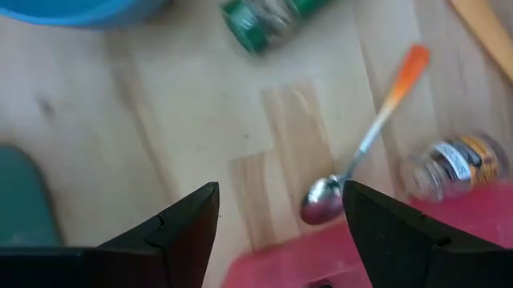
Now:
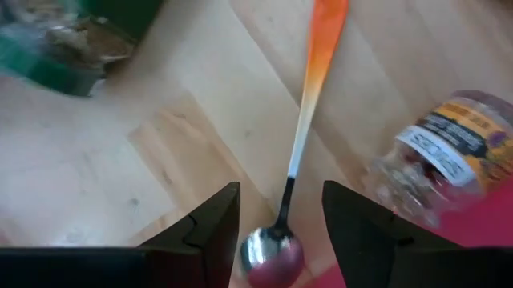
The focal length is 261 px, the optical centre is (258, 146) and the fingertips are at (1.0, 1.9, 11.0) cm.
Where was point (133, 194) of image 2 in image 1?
[248, 130]
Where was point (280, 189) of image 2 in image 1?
[346, 158]
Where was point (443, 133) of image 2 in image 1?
[461, 150]
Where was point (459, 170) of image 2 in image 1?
[464, 171]
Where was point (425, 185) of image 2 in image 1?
[442, 174]
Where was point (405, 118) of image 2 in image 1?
[435, 135]
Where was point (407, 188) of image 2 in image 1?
[432, 173]
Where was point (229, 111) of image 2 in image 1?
[332, 98]
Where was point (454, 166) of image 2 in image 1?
[462, 168]
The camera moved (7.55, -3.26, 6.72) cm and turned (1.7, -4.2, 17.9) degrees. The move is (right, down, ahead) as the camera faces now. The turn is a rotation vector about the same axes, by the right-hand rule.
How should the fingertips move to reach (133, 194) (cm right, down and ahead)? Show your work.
In image 1: (248, 130)
Lens distortion: small
Without the rotation = (248, 130) rotated by (-1.7, 4.2, -17.9) degrees = (264, 139)
Disparity in x = 264 − 133 = 131 px
Pixels from centre = 264 − 258 = 6 px
Depth = (focal length × move right − pixels from centre × move ahead) ÷ disparity = (261 × 7.55 − 6 × 6.72) ÷ 131 = (1970.55 − 40.32) ÷ 131 = 1930.23 ÷ 131 = 14.7 cm
Right of the camera = (x − centre x) × depth ÷ focal length = (133 − 258) × 14.7 ÷ 261 = -7.0 cm
Down from the camera = (y − centre y) × depth ÷ focal length = (194 − 146) × 14.7 ÷ 261 = 2.7 cm
Offset = (right, down, depth) − fingertips = (-7.0, 2.7, 14.7) − (1.0, 1.9, 11.0) = (-8.0, 0.8, 3.7) cm
Between the fingers? no
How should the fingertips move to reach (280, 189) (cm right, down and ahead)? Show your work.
In image 1: (346, 158)
Lens distortion: small
Without the rotation = (346, 158) rotated by (-1.7, 4.2, -17.9) degrees = (368, 135)
Disparity in x = 368 − 280 = 88 px
Pixels from centre = 368 − 258 = 110 px
Depth = (focal length × move right − pixels from centre × move ahead) ÷ disparity = (261 × 7.55 − 110 × 6.72) ÷ 88 = (1970.55 − 739.2) ÷ 88 = 1231.35 ÷ 88 = 14.0 cm
Right of the camera = (x − centre x) × depth ÷ focal length = (280 − 258) × 14.0 ÷ 261 = 1.2 cm
Down from the camera = (y − centre y) × depth ÷ focal length = (189 − 146) × 14.0 ÷ 261 = 2.3 cm
Offset = (right, down, depth) − fingertips = (1.2, 2.3, 14.0) − (1.0, 1.9, 11.0) = (0.2, 0.4, 3.0) cm
Between the fingers? no
